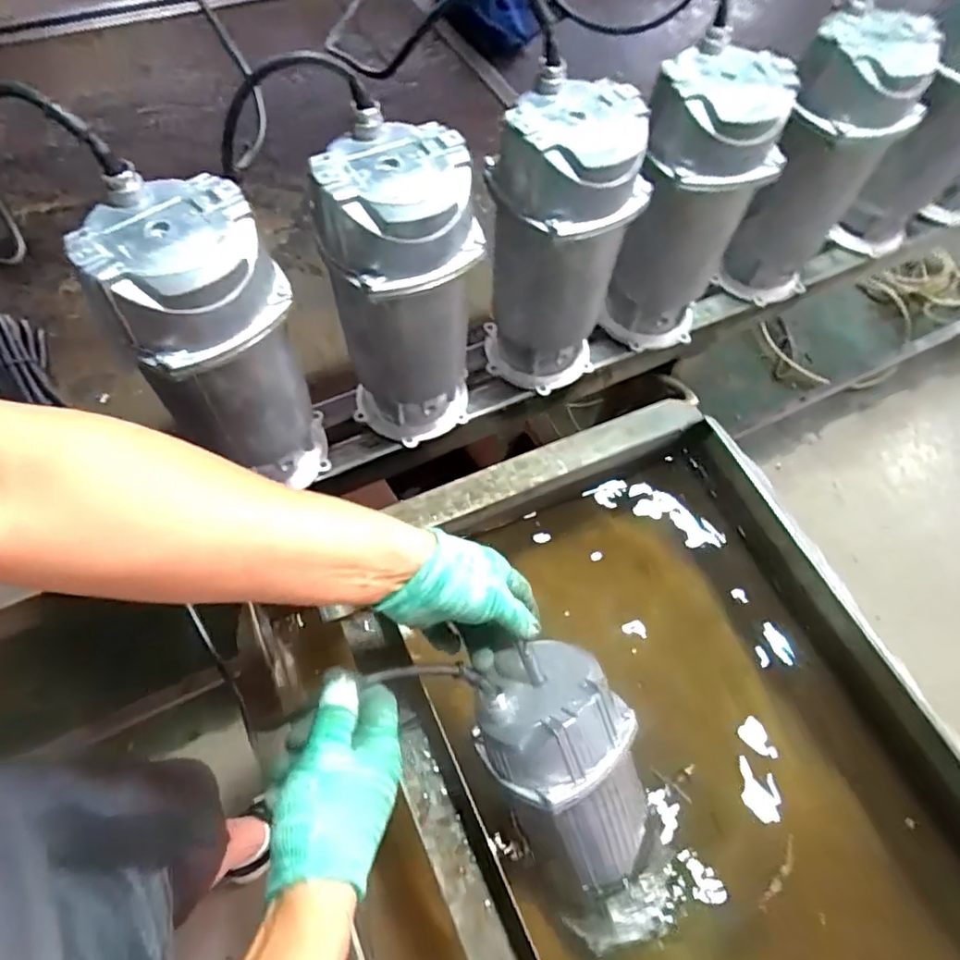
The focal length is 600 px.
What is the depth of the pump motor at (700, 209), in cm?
64.9
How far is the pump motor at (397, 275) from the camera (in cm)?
57.5
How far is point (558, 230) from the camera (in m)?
0.556
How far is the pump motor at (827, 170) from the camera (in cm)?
69.2
